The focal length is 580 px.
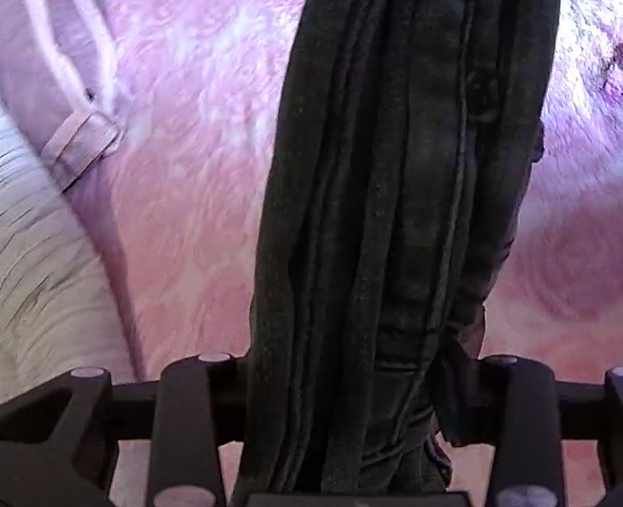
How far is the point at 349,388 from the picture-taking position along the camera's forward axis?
0.328ft

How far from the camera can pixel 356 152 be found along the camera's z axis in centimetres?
9.0

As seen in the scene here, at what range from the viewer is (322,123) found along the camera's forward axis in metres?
0.087

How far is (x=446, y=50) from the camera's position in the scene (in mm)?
85

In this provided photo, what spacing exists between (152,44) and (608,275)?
68.4 centimetres

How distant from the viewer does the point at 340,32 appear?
8.3cm

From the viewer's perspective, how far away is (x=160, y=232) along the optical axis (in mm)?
719

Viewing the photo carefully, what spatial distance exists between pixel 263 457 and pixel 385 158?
56 mm

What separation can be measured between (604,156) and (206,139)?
452mm

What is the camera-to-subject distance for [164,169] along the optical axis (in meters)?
0.728

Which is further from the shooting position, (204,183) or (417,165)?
(204,183)

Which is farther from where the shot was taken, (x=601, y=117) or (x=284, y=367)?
(x=601, y=117)

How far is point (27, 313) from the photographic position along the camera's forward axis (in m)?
0.721

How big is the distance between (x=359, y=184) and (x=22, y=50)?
0.832 metres

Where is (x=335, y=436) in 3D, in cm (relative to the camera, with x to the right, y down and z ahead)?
(0.4, 3.4, 10.4)

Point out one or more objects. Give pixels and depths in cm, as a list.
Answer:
- mauve folded cover (48, 54): 74.0 cm
- bunched jeans (423, 85): 8.7 cm

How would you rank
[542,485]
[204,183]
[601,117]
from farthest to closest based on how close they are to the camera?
[204,183] > [601,117] > [542,485]

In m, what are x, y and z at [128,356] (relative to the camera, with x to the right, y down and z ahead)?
(-0.229, 0.130, 0.700)
